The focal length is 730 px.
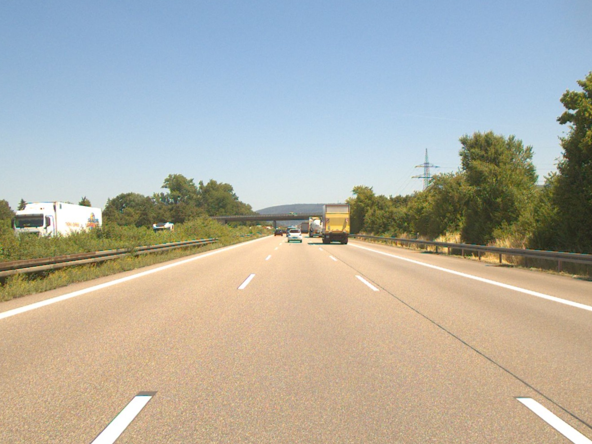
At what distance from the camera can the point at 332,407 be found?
624 cm

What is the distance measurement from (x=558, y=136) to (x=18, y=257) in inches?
1001

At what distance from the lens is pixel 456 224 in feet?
210

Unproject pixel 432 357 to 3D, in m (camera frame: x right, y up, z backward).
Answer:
(1.64, -1.56, -8.75)

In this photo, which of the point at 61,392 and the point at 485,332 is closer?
the point at 61,392

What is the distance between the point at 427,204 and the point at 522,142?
23.1 metres

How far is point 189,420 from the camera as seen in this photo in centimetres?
578

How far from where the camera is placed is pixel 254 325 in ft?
37.8

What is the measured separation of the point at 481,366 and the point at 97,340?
5.15m

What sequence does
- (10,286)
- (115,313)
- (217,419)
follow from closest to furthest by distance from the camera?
(217,419), (115,313), (10,286)

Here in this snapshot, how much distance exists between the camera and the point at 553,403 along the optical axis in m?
6.43

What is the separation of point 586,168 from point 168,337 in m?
26.2

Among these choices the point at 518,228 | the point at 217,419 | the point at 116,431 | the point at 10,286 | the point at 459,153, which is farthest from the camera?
the point at 459,153

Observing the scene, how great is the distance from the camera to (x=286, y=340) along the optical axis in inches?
393

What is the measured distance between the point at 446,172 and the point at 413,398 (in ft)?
200

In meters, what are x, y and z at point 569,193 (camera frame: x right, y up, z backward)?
(12.46, 1.25, -32.82)

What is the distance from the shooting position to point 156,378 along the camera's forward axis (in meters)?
7.50

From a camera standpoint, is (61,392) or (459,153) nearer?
(61,392)

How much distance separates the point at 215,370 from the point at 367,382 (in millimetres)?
1684

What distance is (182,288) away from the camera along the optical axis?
61.6ft

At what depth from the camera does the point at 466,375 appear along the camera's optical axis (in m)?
7.66

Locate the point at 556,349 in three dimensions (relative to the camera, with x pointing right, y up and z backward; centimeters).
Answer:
(335, -156, -928)

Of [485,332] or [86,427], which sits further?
[485,332]
